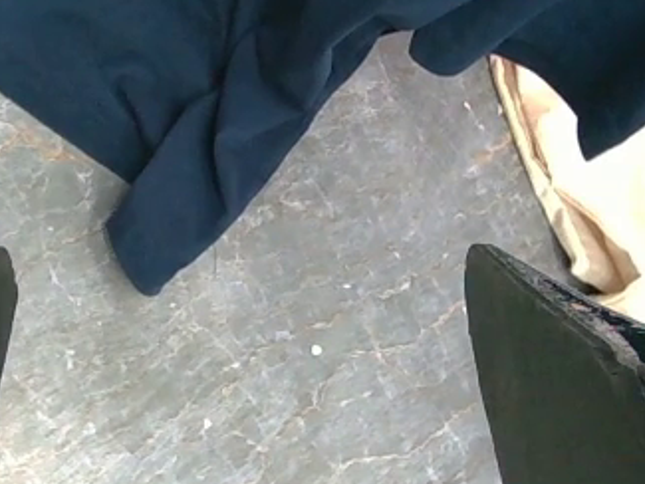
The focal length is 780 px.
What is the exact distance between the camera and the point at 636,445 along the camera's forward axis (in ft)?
0.294

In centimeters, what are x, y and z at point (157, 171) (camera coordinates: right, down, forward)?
(-9.5, -4.1, 43.8)

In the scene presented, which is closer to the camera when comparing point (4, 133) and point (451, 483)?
point (4, 133)

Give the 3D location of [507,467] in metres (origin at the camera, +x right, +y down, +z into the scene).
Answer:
(0.029, 0.036, 0.132)

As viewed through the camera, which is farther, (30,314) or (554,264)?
(554,264)

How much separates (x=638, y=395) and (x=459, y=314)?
55.1 cm

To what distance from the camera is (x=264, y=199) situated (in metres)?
0.533

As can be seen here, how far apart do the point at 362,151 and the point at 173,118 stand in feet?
0.588

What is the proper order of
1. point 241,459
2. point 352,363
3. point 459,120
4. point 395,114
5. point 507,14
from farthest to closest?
point 459,120 > point 395,114 > point 352,363 > point 241,459 > point 507,14

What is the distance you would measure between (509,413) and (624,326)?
0.029 m

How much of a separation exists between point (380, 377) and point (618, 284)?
27.5 cm

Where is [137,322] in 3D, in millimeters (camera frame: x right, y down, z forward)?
(-109, 47, 454)

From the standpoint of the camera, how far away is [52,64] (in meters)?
0.438

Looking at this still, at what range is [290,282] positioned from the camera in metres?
0.533

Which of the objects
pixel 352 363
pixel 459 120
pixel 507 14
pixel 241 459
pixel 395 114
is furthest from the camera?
pixel 459 120

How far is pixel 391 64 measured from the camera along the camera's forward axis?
2.125 ft

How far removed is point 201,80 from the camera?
492 millimetres

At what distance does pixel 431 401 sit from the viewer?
0.593 metres

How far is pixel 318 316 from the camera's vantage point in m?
0.541

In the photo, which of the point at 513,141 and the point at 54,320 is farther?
the point at 513,141

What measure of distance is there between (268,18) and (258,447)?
10.56 inches

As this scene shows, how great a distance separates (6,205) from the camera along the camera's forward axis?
0.416 meters

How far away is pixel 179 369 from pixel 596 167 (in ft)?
1.494
